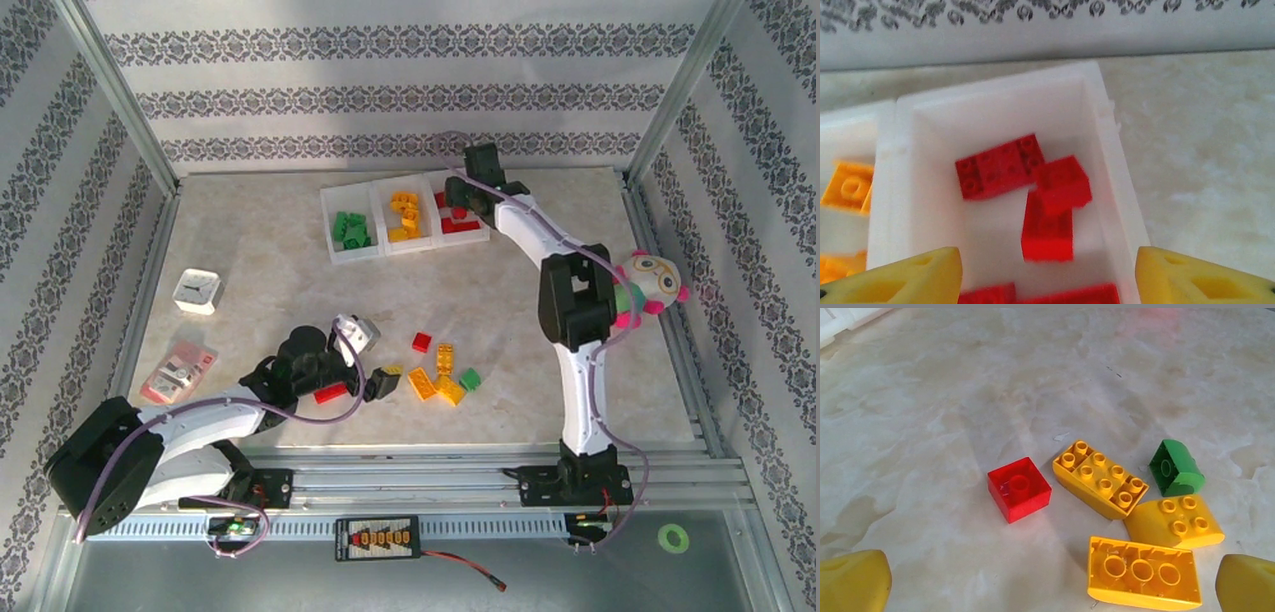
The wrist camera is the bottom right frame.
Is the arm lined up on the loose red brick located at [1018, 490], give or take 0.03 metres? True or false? false
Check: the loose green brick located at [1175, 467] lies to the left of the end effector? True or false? false
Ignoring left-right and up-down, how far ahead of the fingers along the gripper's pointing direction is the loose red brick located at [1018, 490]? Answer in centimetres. about 11.5 centimetres
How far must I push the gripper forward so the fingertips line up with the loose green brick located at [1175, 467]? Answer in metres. about 0.136 metres
